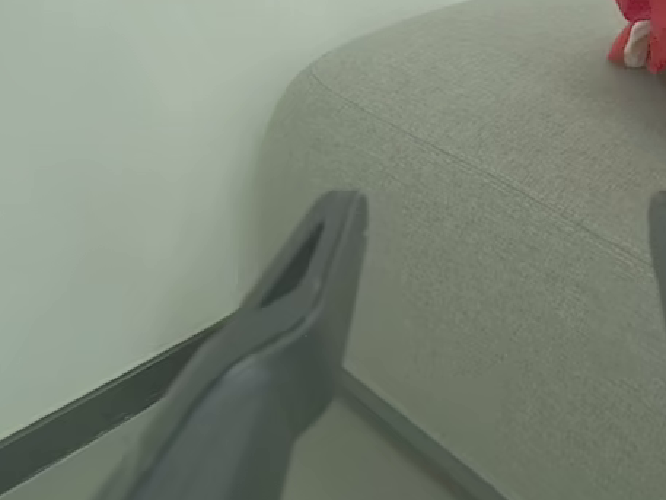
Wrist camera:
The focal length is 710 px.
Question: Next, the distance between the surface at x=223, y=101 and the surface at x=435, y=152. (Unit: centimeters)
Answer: 24.2 cm

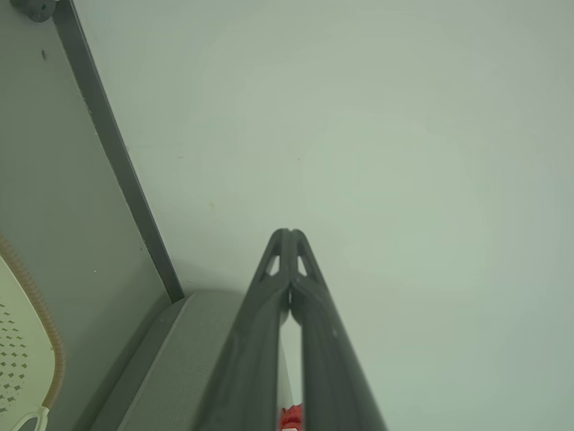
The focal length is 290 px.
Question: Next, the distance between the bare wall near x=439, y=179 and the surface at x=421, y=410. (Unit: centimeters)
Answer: 89.7 cm

